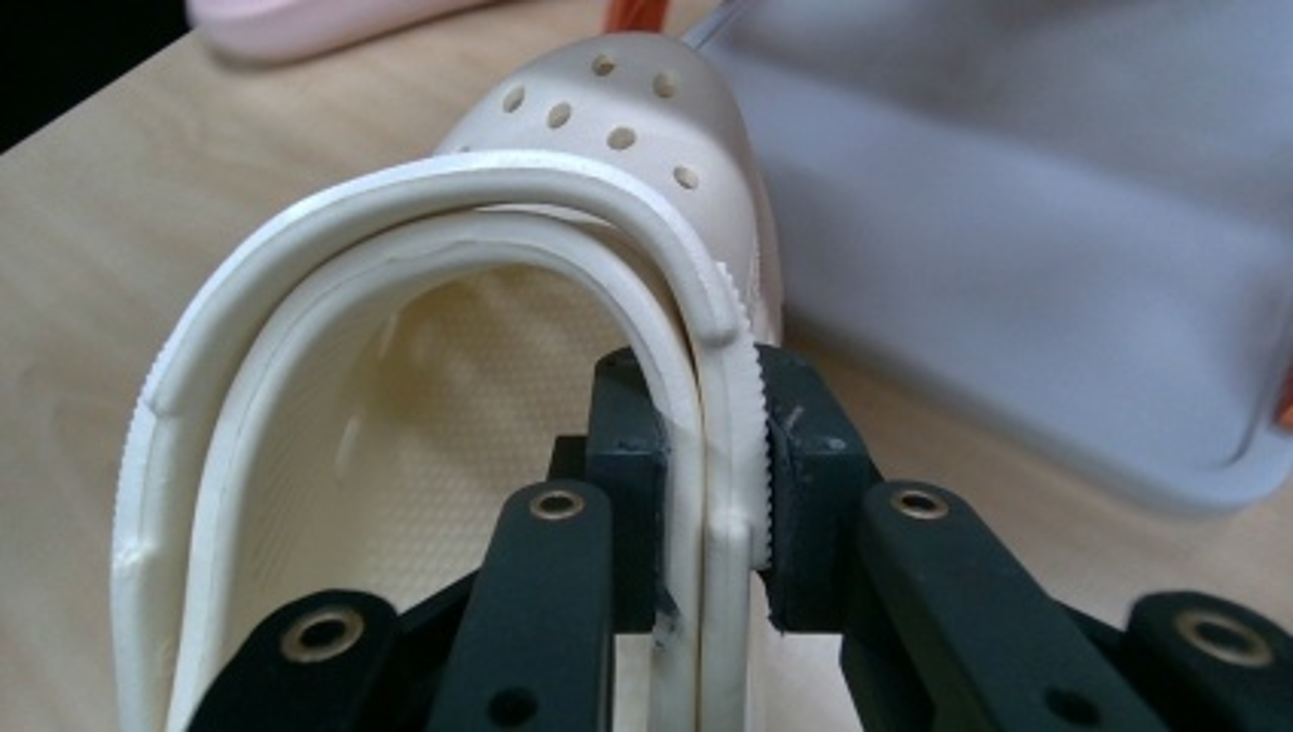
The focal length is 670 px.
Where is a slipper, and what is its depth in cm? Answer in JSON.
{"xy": [364, 388], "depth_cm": 12.6}
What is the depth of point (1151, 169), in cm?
22.4
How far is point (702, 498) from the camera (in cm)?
8.2
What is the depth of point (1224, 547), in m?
0.17
